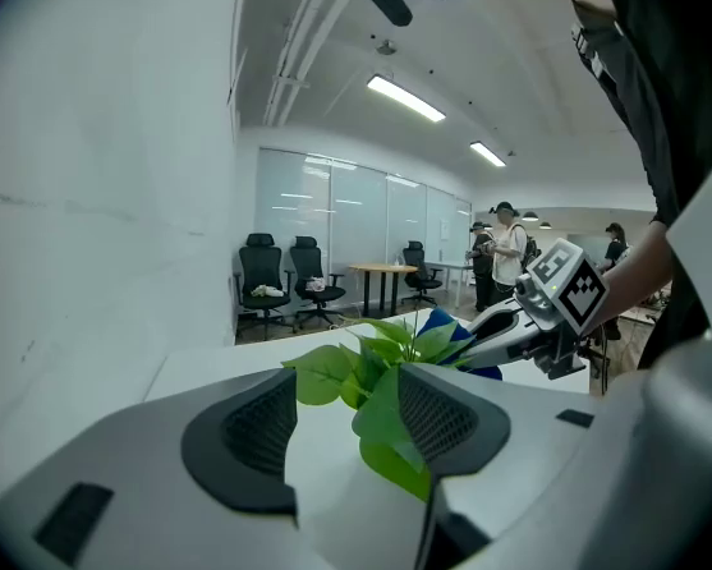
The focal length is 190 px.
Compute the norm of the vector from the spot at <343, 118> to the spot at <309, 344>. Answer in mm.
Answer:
Roughly 3508 mm.
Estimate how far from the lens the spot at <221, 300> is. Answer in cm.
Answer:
Roughly 131.3 cm.
